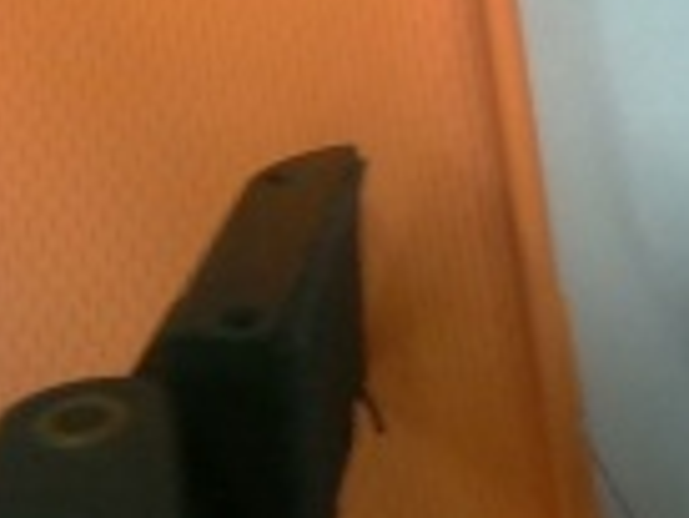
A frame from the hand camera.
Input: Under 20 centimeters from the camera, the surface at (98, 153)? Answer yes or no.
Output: yes
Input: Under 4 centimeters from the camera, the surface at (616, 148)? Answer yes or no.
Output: no
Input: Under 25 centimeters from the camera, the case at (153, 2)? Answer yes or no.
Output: yes
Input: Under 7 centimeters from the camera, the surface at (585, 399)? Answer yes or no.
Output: no
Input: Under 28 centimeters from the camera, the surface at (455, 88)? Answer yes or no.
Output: yes
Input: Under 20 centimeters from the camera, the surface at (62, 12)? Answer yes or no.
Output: yes
